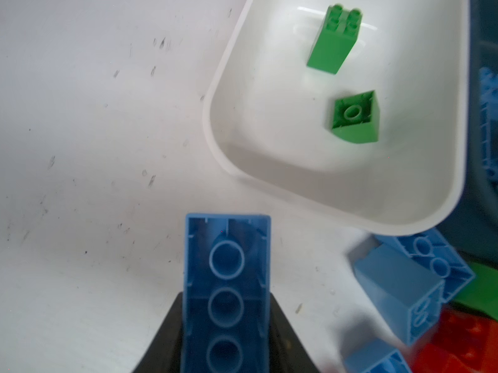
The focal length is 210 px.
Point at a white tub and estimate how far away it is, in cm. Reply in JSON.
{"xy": [387, 185], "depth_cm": 17.3}
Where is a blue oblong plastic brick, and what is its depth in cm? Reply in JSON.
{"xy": [377, 358], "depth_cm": 13.7}
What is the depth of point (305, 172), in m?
0.19
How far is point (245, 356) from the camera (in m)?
0.07
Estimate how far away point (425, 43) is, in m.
0.18
